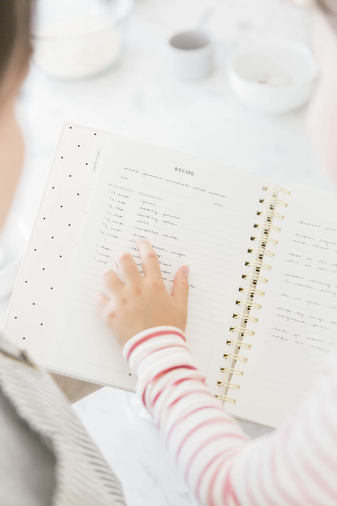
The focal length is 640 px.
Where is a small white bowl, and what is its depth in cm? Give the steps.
Position in the image: (272, 74)
Edges: (228, 71), (315, 77)
Size in pixels = √((315 − 228)² + (77 − 71)²) = 87 px
Real size ≈ 10.8 cm
Depth = focal length × real size ÷ size in pixels = 640 × 10.8 ÷ 87 = 79.4 cm
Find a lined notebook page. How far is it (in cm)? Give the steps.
Position in the image: (176, 234)
Edges: (85, 378), (208, 161)
Size in pixels = √((208 − 85)² + (378 − 161)²) = 249 px
Real size ≈ 23.3 cm
Depth = focal length × real size ÷ size in pixels = 640 × 23.3 ÷ 249 = 59.9 cm
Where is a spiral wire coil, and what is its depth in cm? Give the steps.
Position in the image: (251, 289)
Edges: (226, 401), (276, 186)
Size in pixels = √((276 − 226)² + (401 − 186)²) = 221 px
Real size ≈ 20.4 cm
Depth = focal length × real size ÷ size in pixels = 640 × 20.4 ÷ 221 = 59.1 cm
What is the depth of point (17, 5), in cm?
46.0
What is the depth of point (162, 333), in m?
0.560
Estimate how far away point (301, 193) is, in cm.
61.4
